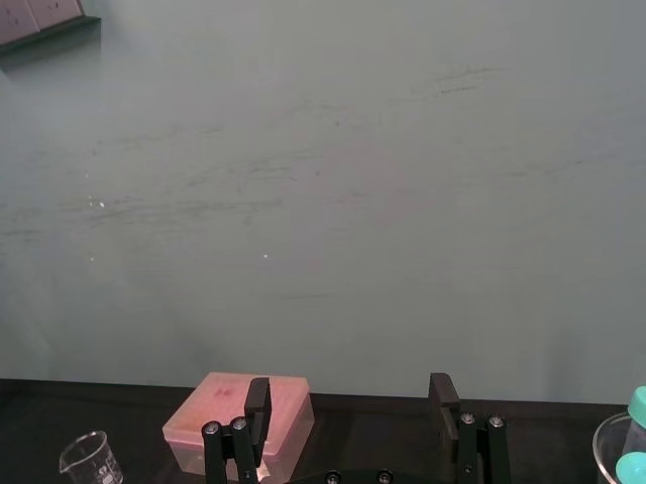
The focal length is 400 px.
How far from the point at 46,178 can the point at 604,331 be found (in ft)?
3.383

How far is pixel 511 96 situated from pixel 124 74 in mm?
598

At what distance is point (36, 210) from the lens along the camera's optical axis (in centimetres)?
82.0

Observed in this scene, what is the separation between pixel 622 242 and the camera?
551mm

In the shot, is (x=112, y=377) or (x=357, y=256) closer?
(x=357, y=256)

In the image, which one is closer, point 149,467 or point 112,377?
point 149,467

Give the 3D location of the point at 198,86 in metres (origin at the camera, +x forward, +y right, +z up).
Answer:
(0.626, -0.204, 0.257)

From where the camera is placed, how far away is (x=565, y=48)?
0.485 m

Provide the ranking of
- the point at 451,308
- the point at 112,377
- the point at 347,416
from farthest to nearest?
the point at 112,377, the point at 451,308, the point at 347,416

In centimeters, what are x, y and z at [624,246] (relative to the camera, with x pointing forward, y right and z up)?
(55.2, 41.7, 0.3)

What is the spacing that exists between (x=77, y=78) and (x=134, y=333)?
1.738ft

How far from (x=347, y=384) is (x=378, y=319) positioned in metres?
0.172

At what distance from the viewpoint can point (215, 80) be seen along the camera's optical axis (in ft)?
2.018

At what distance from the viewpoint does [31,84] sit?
2.306 feet

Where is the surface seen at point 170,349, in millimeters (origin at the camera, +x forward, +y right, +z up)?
(881, -349, -225)

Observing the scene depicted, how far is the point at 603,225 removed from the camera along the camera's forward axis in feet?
1.803

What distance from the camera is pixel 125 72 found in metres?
0.648

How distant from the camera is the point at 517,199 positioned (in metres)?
0.566

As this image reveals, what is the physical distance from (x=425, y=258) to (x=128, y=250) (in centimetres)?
58.0

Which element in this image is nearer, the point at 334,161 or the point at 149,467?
the point at 149,467

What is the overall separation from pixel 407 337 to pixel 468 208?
0.256 metres

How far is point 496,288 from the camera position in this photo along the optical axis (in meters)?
0.626

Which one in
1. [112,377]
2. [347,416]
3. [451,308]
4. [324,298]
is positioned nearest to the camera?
[347,416]
